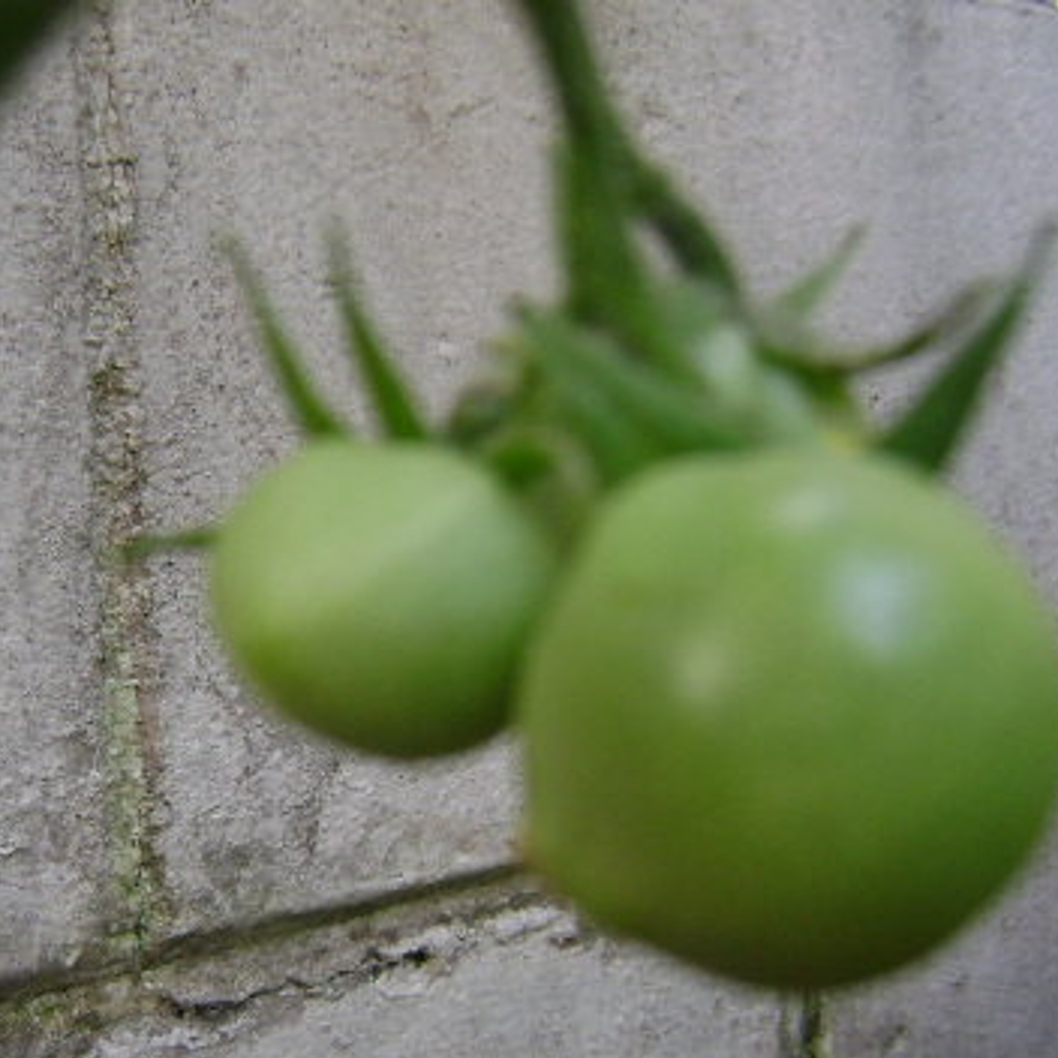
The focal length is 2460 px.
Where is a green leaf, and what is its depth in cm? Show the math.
Position in the image: (963, 377)
Endpoints: (909, 458), (1050, 232)
Span in the image = sqrt((1050 - 909)^2 + (458 - 232)^2) = 266 px
Physical span ≈ 2.2 cm
Distance from the camera = focal length * physical span / span in the image = 2460 * 2.2 / 266 = 20.3 cm
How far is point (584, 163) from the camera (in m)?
0.20
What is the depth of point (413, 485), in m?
0.20
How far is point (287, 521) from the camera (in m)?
0.20
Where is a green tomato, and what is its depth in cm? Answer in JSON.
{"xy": [788, 716], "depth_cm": 19.0}
